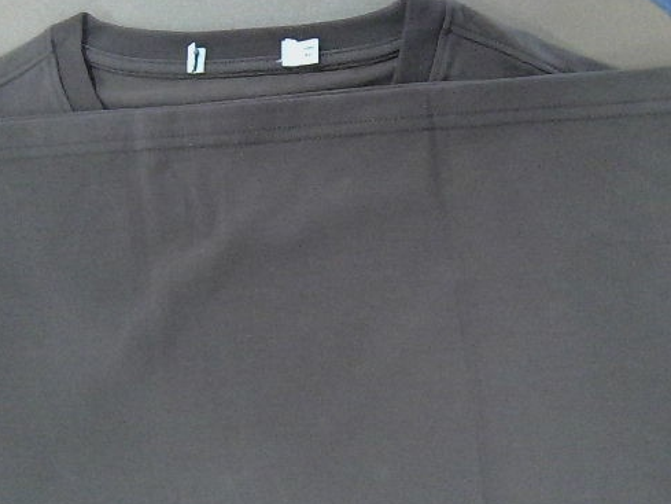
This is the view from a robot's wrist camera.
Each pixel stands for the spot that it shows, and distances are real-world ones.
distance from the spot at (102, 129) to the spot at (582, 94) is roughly 24.1 cm
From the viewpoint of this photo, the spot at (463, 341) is 31.3 cm away.
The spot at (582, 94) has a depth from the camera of 30.2 cm.
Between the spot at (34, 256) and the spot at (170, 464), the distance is 13.4 cm.
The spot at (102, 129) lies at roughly 33.1 cm from the camera.
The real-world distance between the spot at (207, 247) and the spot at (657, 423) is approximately 23.5 cm.
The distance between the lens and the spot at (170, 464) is 33.3 cm.
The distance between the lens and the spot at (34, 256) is 34.1 cm.
